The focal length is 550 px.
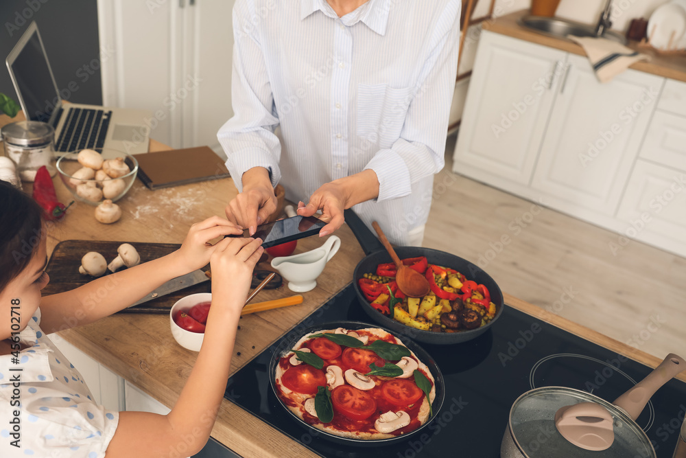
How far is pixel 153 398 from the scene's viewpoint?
960mm

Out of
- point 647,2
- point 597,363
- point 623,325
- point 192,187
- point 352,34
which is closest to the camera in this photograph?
point 597,363

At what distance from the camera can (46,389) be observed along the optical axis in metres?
0.71

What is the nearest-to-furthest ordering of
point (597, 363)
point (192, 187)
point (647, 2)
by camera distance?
point (597, 363)
point (192, 187)
point (647, 2)

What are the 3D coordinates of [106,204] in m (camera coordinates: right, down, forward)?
(-0.56, -0.06, 1.30)

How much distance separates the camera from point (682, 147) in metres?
2.86

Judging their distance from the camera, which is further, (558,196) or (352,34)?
(558,196)

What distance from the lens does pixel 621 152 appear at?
3.05 m

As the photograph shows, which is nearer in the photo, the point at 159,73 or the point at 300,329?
the point at 300,329

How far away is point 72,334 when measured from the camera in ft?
3.29

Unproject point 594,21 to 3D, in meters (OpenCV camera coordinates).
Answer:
(1.56, -1.29, 3.42)

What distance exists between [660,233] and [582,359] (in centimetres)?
248

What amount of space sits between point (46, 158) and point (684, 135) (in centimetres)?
290

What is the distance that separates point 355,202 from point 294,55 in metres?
0.41

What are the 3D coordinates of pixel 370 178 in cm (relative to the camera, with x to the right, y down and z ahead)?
(6, -11, 120)

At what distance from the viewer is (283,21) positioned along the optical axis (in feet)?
4.29

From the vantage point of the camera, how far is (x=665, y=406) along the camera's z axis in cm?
95

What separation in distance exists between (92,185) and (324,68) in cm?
63

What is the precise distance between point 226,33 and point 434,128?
2.12 metres

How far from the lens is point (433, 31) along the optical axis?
1.20 m

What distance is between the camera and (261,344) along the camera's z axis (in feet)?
3.30

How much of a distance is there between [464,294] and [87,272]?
768 millimetres

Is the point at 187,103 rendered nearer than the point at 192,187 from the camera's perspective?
No
